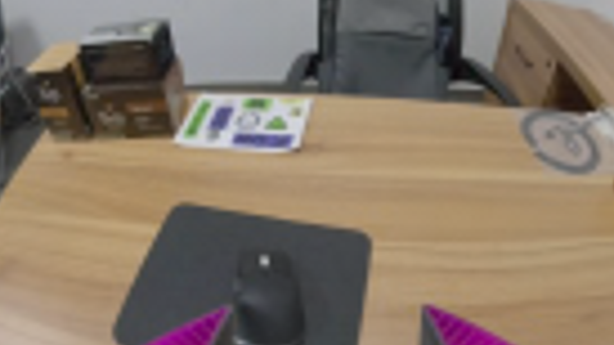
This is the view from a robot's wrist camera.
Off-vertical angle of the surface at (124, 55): 1 degree
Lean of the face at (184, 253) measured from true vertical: 88 degrees
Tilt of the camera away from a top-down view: 45 degrees
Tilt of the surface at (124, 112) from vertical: 0 degrees
